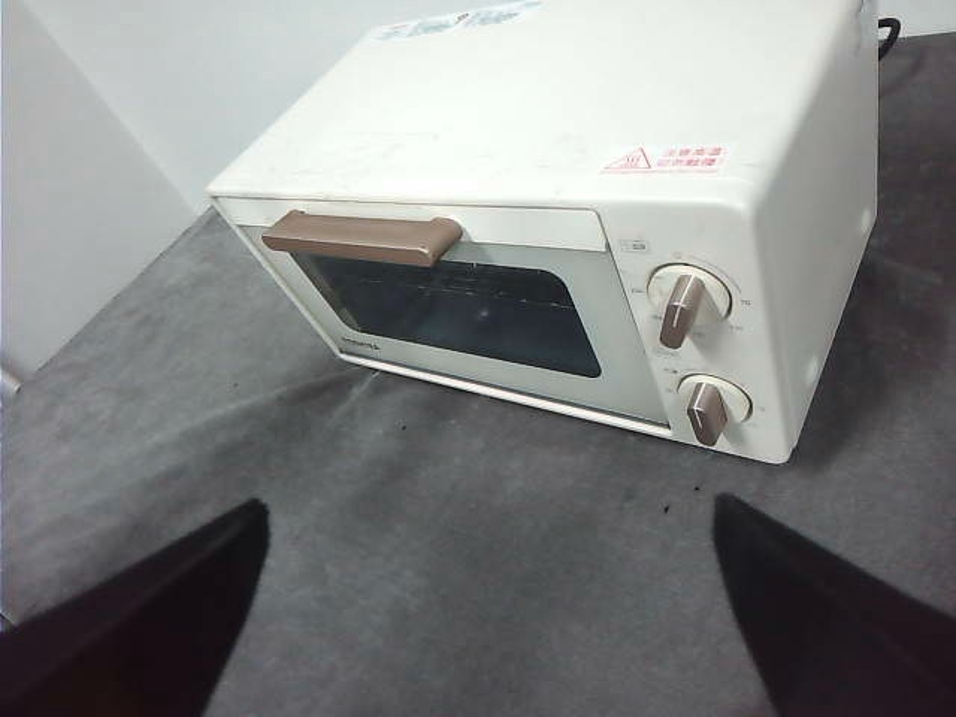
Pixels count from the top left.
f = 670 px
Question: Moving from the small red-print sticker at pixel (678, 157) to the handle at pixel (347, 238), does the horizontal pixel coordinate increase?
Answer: no

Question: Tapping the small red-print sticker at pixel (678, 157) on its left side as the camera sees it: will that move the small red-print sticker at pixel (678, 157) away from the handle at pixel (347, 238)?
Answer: yes

